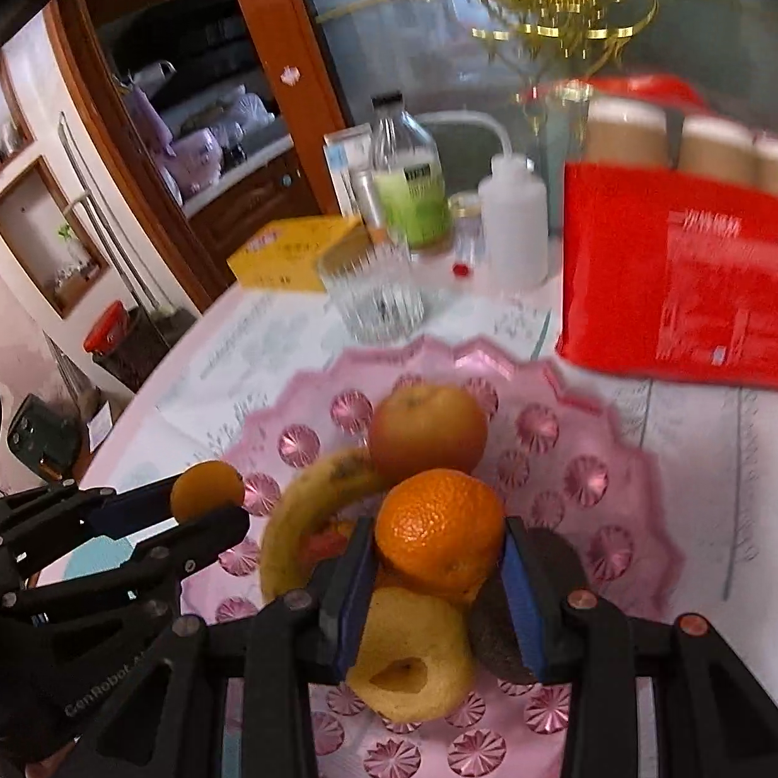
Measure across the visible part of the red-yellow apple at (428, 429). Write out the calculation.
Physical size ≈ 6.6 cm
Edge pixels: (366, 440), (486, 420)
Size in pixels = √((486 − 366)² + (440 − 420)²) = 122 px
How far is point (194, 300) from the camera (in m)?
1.054
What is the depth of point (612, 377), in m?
0.284
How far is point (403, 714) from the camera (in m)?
0.139
